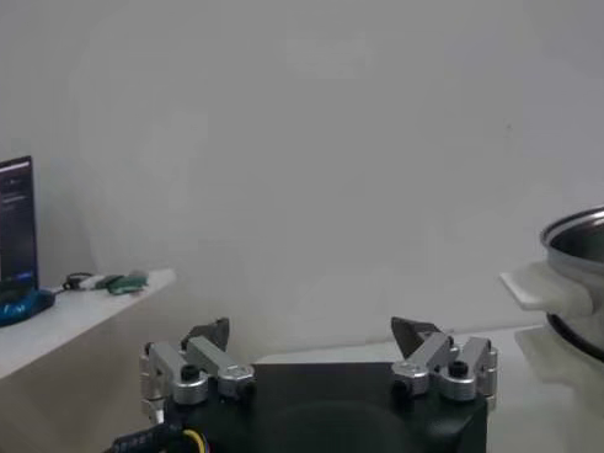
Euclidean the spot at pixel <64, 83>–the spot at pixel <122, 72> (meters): 0.132
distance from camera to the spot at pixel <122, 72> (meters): 0.755
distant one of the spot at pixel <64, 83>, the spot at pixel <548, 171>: spot at pixel <64, 83>
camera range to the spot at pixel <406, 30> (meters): 0.651
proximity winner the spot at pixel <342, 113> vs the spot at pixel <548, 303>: spot at pixel <548, 303>
